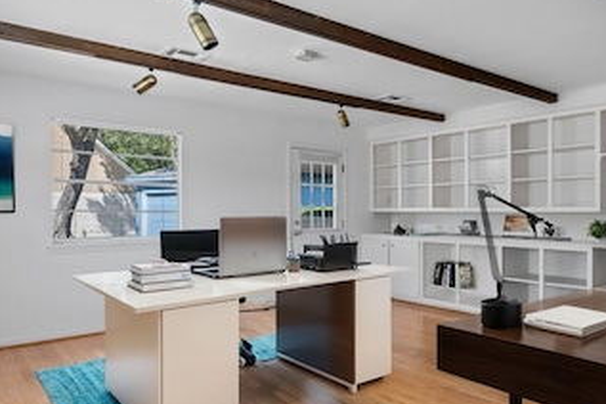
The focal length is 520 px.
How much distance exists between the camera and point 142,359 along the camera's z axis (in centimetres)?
312

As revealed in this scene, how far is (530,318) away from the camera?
5.14 ft

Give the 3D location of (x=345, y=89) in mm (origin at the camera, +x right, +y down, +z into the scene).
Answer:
(459, -1125, 5221)

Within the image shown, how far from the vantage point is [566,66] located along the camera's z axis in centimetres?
403

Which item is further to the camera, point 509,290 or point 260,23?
point 509,290

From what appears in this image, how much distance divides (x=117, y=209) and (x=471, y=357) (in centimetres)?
494

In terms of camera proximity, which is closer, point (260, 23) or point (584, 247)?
point (260, 23)

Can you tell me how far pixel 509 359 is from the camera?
1418mm

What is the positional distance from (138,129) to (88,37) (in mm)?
1930

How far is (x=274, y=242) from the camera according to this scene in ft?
12.0

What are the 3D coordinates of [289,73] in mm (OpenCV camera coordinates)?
(-73, -1130, 4728)

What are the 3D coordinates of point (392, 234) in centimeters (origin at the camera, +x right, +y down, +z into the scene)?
(131, 46, 726)

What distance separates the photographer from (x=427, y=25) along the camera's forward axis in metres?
3.32

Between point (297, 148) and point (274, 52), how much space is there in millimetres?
2896

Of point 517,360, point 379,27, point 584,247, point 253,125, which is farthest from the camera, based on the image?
point 253,125

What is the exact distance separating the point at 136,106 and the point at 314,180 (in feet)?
7.89

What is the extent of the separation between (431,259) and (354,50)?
11.1 ft

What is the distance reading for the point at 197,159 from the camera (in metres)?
6.22

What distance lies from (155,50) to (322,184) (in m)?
3.49

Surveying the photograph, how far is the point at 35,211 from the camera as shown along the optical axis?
211 inches

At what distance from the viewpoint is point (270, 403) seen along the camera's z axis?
3443 millimetres

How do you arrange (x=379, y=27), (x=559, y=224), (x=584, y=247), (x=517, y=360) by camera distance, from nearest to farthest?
(x=517, y=360) → (x=379, y=27) → (x=584, y=247) → (x=559, y=224)

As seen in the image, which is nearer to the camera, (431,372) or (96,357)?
(431,372)
